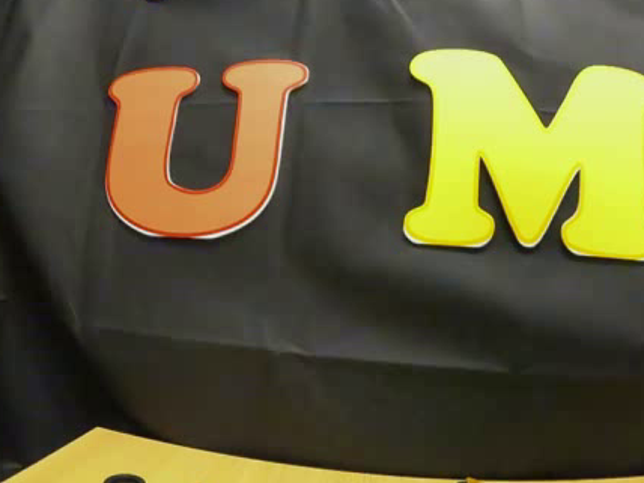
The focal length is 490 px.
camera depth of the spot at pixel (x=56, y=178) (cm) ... 65.8
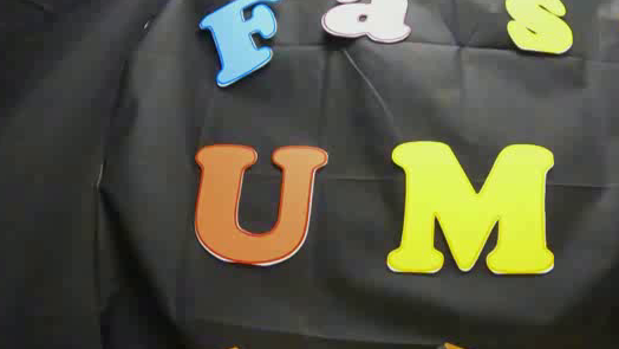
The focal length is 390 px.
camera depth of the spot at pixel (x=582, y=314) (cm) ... 54.3
